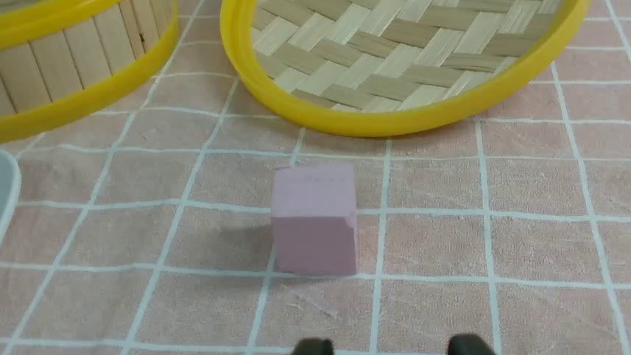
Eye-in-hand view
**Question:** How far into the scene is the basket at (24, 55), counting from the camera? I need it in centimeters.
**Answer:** 37.4

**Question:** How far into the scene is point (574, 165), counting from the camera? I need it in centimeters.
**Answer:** 33.9

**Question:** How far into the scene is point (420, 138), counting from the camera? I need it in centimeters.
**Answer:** 36.7

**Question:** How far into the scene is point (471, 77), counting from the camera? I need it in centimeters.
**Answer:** 37.0

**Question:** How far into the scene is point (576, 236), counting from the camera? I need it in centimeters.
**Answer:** 30.0

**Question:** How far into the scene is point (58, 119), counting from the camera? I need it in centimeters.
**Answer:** 40.1

